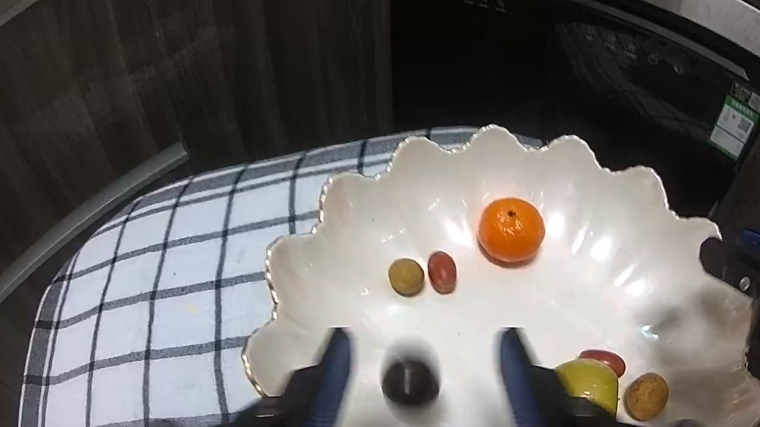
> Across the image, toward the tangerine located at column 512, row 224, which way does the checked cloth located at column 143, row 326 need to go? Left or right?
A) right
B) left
A) right
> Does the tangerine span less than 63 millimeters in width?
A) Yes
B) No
A) Yes
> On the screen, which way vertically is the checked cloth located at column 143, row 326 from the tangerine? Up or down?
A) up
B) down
B) down
